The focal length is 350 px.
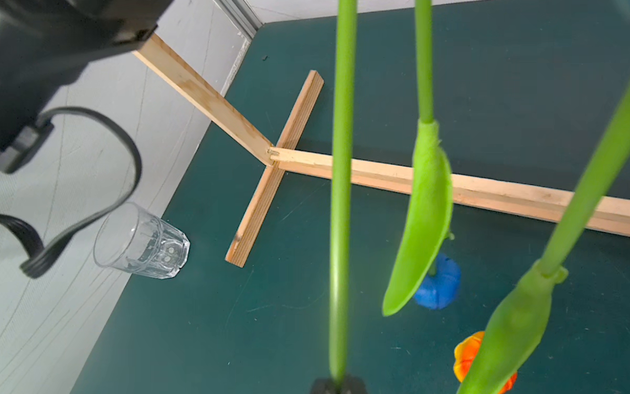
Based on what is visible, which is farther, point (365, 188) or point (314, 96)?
point (314, 96)

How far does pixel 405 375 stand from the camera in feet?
1.005

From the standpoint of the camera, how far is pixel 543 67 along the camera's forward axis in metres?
0.366

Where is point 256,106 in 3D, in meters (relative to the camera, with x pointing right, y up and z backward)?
(-0.096, 0.141, -0.596)

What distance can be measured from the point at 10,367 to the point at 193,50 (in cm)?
52.9

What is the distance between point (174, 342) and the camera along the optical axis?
1.514 feet

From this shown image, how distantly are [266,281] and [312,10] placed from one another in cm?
43.3

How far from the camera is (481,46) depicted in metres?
0.419

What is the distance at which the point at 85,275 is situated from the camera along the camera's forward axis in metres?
0.569

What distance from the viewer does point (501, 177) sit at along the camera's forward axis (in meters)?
0.338

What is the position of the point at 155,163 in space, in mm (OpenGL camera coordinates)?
(-266, 54, -607)

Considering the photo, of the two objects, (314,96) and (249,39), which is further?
(249,39)

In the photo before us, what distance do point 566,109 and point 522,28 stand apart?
0.122m

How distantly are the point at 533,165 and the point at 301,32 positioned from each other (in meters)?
0.448

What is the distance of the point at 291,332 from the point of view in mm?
382

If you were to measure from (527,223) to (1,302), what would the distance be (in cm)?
65.9

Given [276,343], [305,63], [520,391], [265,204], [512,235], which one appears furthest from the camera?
[305,63]

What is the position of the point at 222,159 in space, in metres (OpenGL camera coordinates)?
(-0.147, 0.057, -0.580)

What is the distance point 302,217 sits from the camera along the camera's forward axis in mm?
444

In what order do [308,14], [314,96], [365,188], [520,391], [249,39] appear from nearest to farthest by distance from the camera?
1. [520,391]
2. [365,188]
3. [314,96]
4. [308,14]
5. [249,39]

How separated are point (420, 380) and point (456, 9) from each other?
16.86 inches

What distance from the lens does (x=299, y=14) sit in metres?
0.633

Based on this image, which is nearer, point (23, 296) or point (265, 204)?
point (265, 204)
